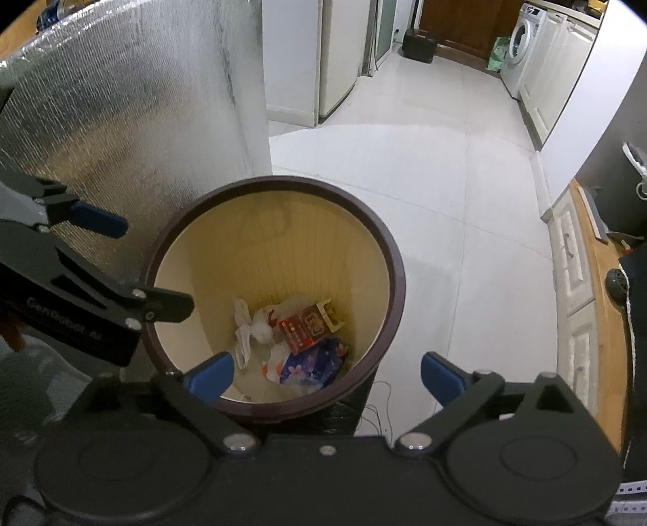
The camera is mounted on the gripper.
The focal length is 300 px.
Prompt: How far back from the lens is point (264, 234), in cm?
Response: 38.2cm

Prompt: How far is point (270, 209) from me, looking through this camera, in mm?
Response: 351mm

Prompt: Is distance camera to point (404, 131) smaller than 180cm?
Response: yep

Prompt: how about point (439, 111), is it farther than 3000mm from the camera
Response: nope

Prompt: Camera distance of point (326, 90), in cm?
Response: 109.3cm

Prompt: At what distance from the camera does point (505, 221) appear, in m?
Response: 1.022m

